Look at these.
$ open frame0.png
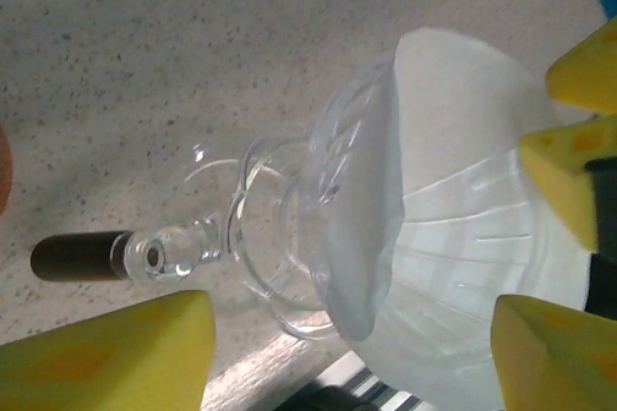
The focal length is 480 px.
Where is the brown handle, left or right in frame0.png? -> left
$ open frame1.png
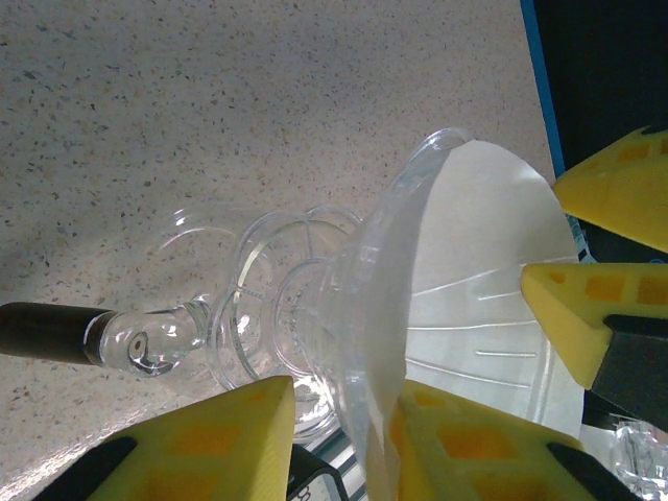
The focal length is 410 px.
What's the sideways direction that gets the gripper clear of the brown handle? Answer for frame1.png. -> right
